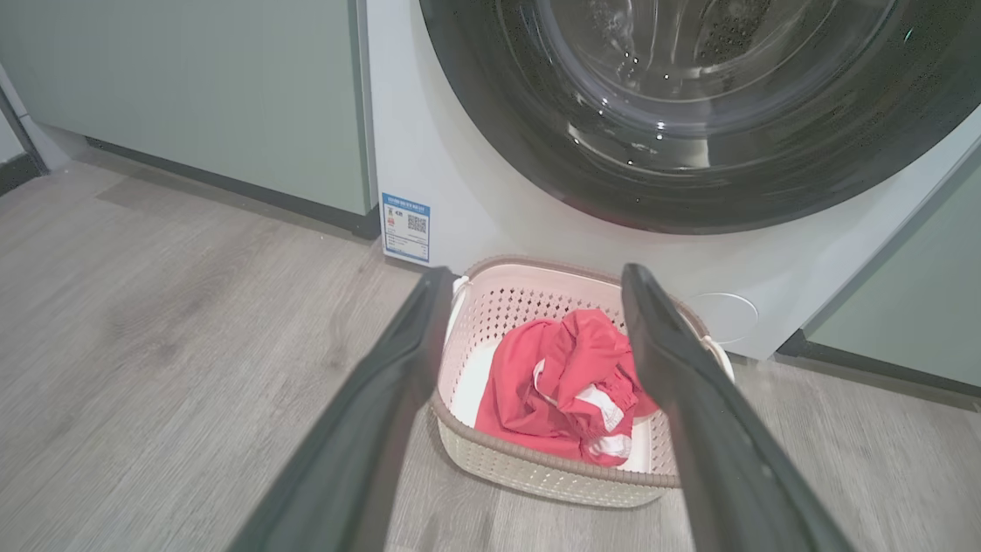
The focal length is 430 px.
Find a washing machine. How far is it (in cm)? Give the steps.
Location: (687, 100)
Edges: (372, 141), (980, 141)
Size in the image = 980 - 372 = 608 px
Real size ≈ 65.1 cm
Depth = focal length × real size / size in the image = 430 × 65.1 / 608 = 46.0 cm
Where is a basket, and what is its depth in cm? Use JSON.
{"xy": [513, 292], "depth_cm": 55.9}
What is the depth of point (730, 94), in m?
0.44
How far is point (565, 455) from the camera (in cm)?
47.0
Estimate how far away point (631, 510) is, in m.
0.49
